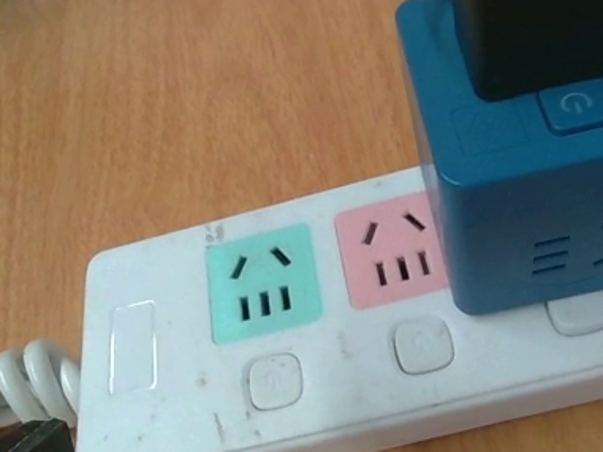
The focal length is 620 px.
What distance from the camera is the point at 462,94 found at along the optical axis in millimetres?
128

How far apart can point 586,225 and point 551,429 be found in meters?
0.07

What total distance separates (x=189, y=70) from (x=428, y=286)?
0.18 metres

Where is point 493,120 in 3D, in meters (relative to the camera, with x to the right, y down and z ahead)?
(0.038, -0.021, 0.122)

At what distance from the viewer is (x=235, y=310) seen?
0.19 m

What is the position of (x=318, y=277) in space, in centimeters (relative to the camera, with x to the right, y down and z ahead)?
(0.5, 1.5, 18.4)

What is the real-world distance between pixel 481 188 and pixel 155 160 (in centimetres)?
18.3

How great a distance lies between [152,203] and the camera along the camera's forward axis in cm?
25.9

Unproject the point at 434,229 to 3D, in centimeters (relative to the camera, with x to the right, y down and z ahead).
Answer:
(3.9, 0.1, 18.2)

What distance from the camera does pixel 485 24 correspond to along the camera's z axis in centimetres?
11.0

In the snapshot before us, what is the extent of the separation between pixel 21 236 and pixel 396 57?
176 mm

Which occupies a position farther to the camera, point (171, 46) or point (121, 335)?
point (171, 46)

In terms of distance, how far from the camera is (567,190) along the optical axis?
0.12m

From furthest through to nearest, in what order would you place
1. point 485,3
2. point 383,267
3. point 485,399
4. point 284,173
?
point 284,173 > point 383,267 > point 485,399 > point 485,3

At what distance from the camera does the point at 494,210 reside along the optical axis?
12.4cm

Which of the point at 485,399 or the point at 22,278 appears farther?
the point at 22,278

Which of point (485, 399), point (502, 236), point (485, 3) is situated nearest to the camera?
point (485, 3)

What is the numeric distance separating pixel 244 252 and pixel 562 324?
3.76 inches

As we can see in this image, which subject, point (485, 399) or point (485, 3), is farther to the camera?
point (485, 399)

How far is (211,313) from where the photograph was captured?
0.19 metres

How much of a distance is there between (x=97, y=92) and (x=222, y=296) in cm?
16.1

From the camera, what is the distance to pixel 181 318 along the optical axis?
0.19 meters

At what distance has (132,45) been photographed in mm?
318
